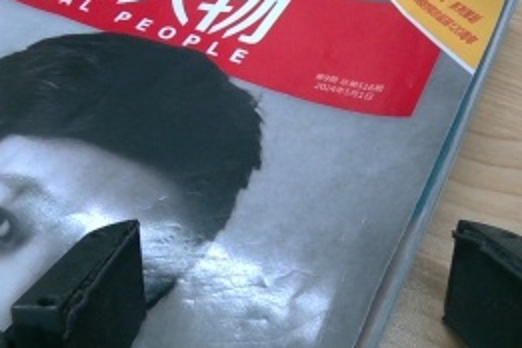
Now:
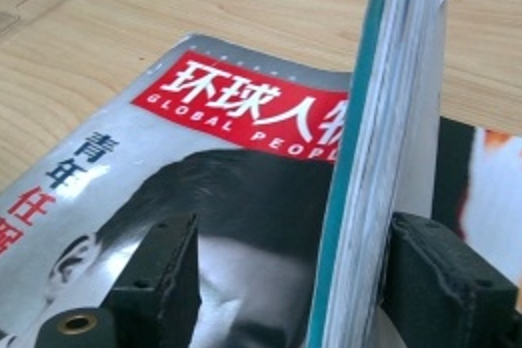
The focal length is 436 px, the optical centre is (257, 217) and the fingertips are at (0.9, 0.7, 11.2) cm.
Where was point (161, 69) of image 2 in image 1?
out of view
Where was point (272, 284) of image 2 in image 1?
[129, 199]
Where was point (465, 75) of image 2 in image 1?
out of view
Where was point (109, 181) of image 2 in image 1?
out of view
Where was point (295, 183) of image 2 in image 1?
[163, 74]
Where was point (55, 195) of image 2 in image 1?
out of view
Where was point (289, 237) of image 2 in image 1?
[151, 140]
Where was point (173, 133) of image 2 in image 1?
[16, 14]
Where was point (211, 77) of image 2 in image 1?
out of view
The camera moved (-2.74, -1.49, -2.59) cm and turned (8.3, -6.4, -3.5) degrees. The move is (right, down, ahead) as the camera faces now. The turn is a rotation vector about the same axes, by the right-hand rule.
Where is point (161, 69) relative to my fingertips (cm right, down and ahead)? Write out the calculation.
Match in image 1: out of view, so can't triangulate
Estimated depth ≈ 23.9 cm
Right of the camera = (x - centre x) · depth / focal length = (161 - 257) · 23.9 / 436 = -5.3 cm
Down from the camera = (y - centre y) · depth / focal length = (69 - 217) · 23.9 / 436 = -8.1 cm
From the fingertips = (right, down, depth) - fingertips = (-5.3, -8.1, 23.9) - (0.9, 0.7, 11.2) = (-6.2, -8.8, 12.7) cm
Between the fingers? no
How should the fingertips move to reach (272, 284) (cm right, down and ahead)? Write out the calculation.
Match in image 1: (129, 199)
Lens distortion: small
Without the rotation = (129, 199) rotated by (-8.3, 6.4, 3.5) degrees = (180, 256)
Disparity in x = 180 - 272 = -92 px
Pixels from centre = 180 - 257 = -77 px
Depth = (focal length · move right - pixels from centre · move ahead) / disparity = (436 · (-2.74) - (-77) · (-2.59)) / (-92) = (-1194.64 - 199.43) / (-92) = -1394.07 / (-92) = 15.2 cm
Right of the camera = (x - centre x) · depth / focal length = (272 - 257) · 15.2 / 436 = 0.5 cm
Down from the camera = (y - centre y) · depth / focal length = (284 - 217) · 15.2 / 436 = 2.3 cm
From the fingertips = (right, down, depth) - fingertips = (0.5, 2.3, 15.2) - (0.9, 0.7, 11.2) = (-0.4, 1.6, 4.0) cm
Between the fingers? no
